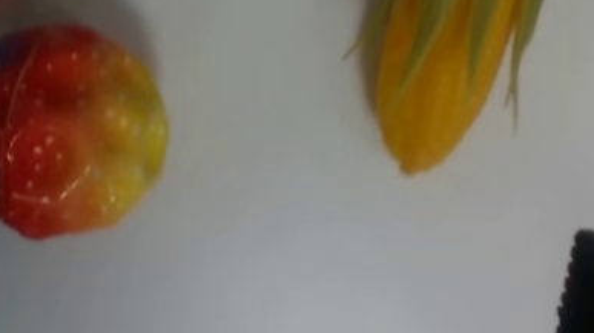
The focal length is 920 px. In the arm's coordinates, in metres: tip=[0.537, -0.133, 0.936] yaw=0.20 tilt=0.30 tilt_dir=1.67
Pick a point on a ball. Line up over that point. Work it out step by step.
Ball: at (54, 129)
Where the gripper would land: (207, 116)
Gap right in the picture: about -0.043 m
Gap up in the picture: about 0.003 m
Picture right, in the arm's axes = (cos(yaw), sin(yaw)) = (cos(0.20), sin(0.20)) = (0.980, 0.199)
Picture up, in the arm's axes = (-sin(yaw), cos(yaw)) = (-0.199, 0.980)
Move = gap right * picture right + gap up * picture up = -0.043 * (0.980, 0.199) + 0.003 * (-0.199, 0.980) = (-0.043, -0.006) m
New position = tip + move = (0.537, -0.133) + (-0.043, -0.006) = (0.494, -0.139) m
Distance to move = sqrt((-0.043)^2 + (-0.006)^2) = 0.043 m
Lined up to begin with (within 0.02 m)? 0.043 >= 0.02, so no
